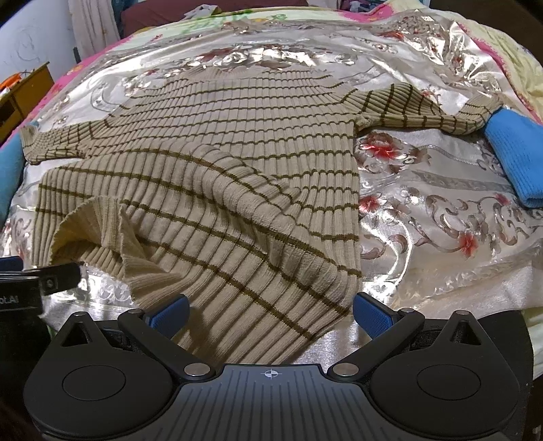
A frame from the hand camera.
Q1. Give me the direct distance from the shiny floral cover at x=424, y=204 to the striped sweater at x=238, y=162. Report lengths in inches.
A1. 6.5 in.

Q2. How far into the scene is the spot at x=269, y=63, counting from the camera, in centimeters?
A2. 41.3 cm.

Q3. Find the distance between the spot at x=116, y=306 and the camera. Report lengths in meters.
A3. 0.169 m.

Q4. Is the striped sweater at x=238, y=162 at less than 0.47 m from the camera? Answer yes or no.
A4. Yes.

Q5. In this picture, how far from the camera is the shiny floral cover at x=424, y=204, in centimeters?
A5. 19.7 cm.

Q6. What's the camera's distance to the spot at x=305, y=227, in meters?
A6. 0.183 m.

